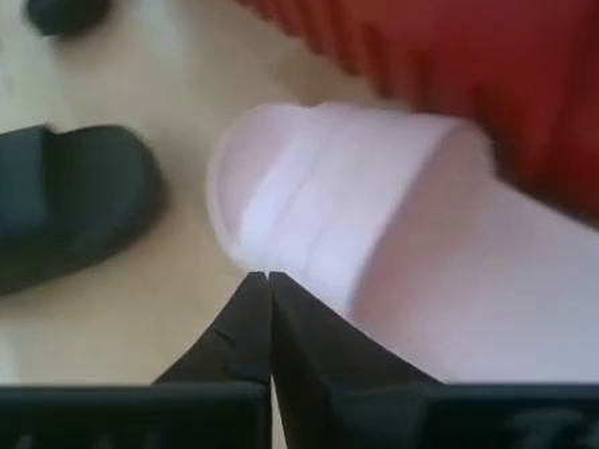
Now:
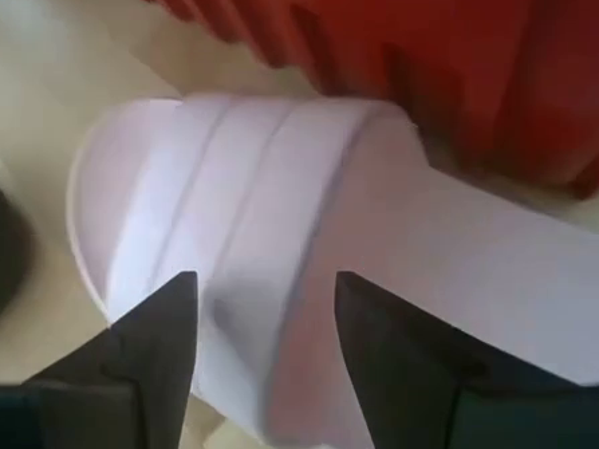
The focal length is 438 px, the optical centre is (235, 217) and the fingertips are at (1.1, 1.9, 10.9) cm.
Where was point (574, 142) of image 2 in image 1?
out of view
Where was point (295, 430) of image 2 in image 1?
[375, 322]
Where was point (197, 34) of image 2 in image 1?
[324, 66]
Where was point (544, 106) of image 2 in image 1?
[583, 140]
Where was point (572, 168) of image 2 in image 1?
out of view
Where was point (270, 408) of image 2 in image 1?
[358, 304]
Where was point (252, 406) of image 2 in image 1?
[346, 300]
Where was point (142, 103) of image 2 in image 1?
[279, 107]
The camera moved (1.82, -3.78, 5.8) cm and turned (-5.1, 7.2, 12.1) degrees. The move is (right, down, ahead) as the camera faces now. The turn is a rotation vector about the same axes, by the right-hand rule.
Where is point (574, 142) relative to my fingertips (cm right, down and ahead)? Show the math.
Match in image 1: out of view, so can't triangulate
Depth by eye ≈ 11.5 cm
Right of the camera ≈ 9.1 cm
Down from the camera ≈ -2.0 cm
From the fingertips = (right, down, depth) - fingertips = (9.1, -2.0, 11.5) - (1.1, 1.9, 10.9) = (8.0, -3.9, 0.6) cm
Is that point where the fingertips would close? no
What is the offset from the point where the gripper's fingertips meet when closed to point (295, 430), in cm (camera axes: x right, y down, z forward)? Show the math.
Match in image 1: (375, 322)
Lens distortion: small
Without the rotation = (375, 322) rotated by (5.1, -7.2, -12.1) degrees = (329, 255)
Disparity in y = 255 - 430 = -175 px
Pixels from centre = 255 - 217 = 38 px
Depth = (focal length * move down - pixels from centre * move ahead) / disparity = (438 * (-3.78) - 38 * 5.8) / (-175) = (-1655.64 - 220.4) / (-175) = -1876.04 / (-175) = 10.7 cm
Right of the camera = (x - centre x) * depth / focal length = (295 - 235) * 10.7 / 438 = 1.5 cm
Down from the camera = (y - centre y) * depth / focal length = (430 - 217) * 10.7 / 438 = 5.2 cm
From the fingertips = (right, down, depth) - fingertips = (1.5, 5.2, 10.7) - (1.1, 1.9, 10.9) = (0.4, 3.3, -0.2) cm
Is that point where the fingertips would close? no
